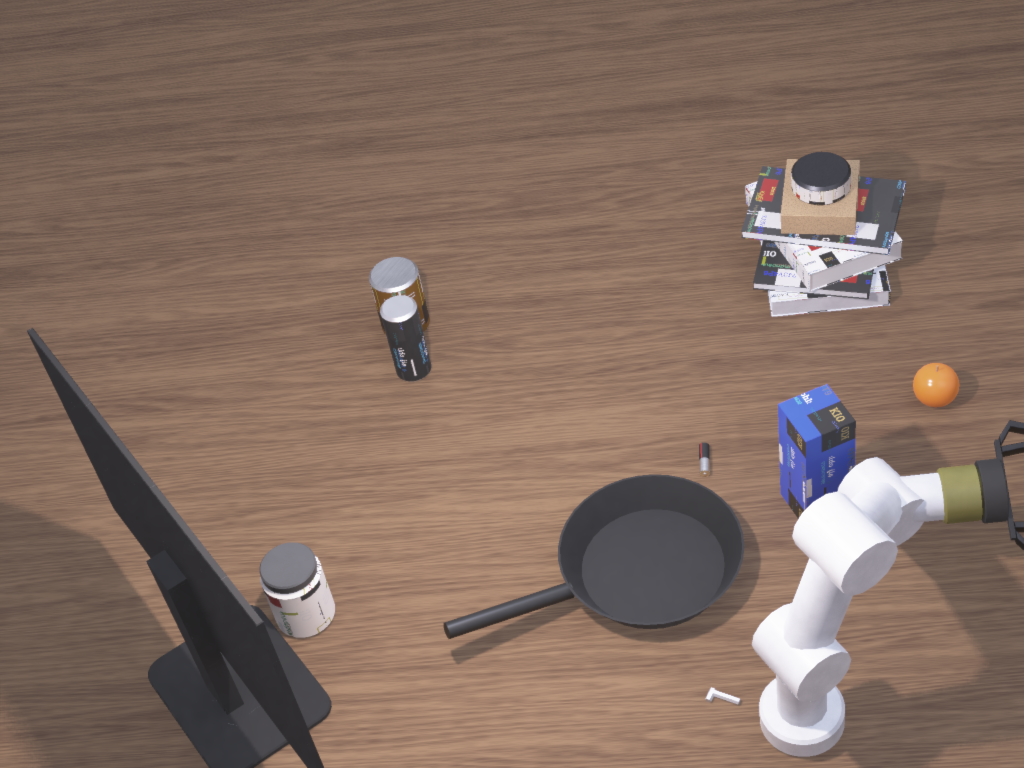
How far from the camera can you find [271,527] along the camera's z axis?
2.380 m

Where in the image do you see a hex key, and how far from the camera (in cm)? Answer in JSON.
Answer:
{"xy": [722, 696], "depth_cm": 209.8}

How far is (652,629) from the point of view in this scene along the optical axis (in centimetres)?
218.4

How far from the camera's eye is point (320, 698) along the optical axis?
7.116ft

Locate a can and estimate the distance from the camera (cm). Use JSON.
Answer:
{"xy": [406, 338], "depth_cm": 245.8}

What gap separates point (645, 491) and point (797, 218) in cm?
48.0

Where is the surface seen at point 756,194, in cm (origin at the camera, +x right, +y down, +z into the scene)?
(36.4, -28.2, 256.8)

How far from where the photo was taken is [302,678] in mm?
2193

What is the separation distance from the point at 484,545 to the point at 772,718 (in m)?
0.475

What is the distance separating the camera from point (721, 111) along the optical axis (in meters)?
2.850

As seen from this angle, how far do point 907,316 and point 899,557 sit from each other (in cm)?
43.1

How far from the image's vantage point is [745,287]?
257.0cm

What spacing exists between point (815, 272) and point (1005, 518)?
0.517 metres

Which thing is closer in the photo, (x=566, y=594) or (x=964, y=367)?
(x=566, y=594)

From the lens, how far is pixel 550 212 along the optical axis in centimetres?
273.9

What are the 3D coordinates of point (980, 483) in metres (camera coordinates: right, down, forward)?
(0.567, 0.120, 2.085)

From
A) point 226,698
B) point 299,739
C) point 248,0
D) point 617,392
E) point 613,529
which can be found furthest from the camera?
point 248,0

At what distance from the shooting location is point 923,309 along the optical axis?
2.492 m

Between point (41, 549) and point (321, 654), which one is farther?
point (41, 549)
